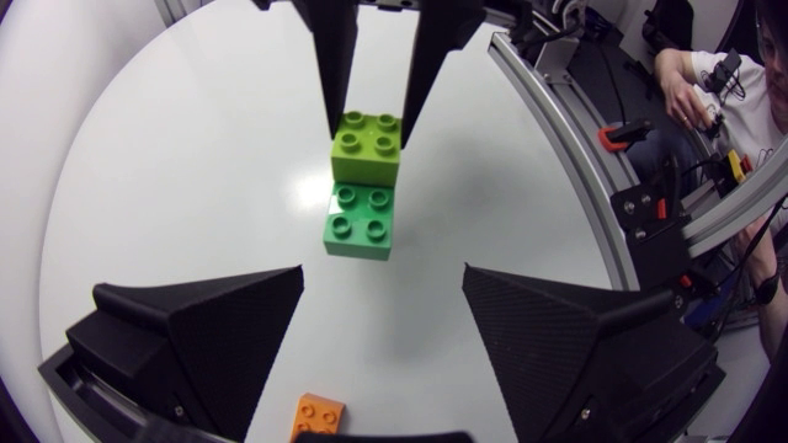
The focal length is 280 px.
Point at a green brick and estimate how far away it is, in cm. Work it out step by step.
Pixel: (365, 151)
Endpoints: (333, 146), (399, 151)
Apparent span = √((399 − 333)² + (151 − 146)²) = 66 px
Physical span ≈ 3.1 cm
Distance from the camera = focal length × physical span ÷ apparent span = 280 × 3.1 ÷ 66 = 13.2 cm
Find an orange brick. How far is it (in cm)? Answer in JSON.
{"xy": [318, 412], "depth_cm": 15.3}
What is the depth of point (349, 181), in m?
0.137
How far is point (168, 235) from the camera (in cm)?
23.1
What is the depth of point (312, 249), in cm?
22.9
